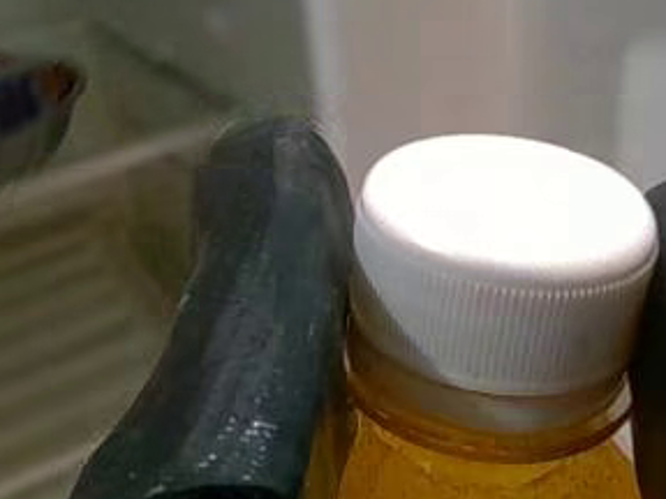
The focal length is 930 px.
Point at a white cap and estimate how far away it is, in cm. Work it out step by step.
Location: (505, 250)
Opposite edges: (355, 241), (637, 316)
Size in pixels = √((637 − 355)² + (316 − 241)²) = 292 px
True size ≈ 2.5 cm
Depth = focal length × true size / size in pixels = 930 × 2.5 / 292 = 8.0 cm
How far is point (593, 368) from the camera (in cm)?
8.0
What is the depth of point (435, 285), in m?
0.08
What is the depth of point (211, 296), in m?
0.07
